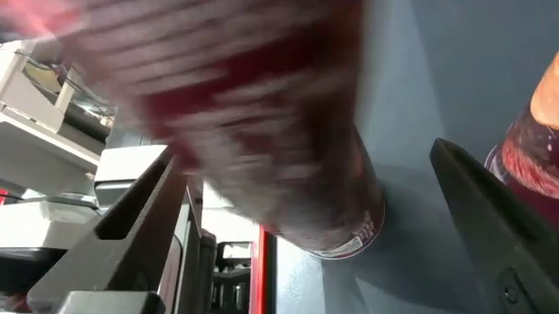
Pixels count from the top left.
3D distance between the spot at pixel <505, 92> and the spot at pixel <183, 295> (millimeters): 383
the spot at pixel <55, 208> distance from lens (millimeters): 414
the spot at pixel <183, 295> distance to camera (millimeters): 375
the spot at pixel <202, 275> depth (from camera) (millimeters): 446
distance the spot at pixel <530, 86> to the spot at pixel <2, 140> (millimeters): 1310
sensor-to-spot at pixel <530, 86> distance (millimeters): 194
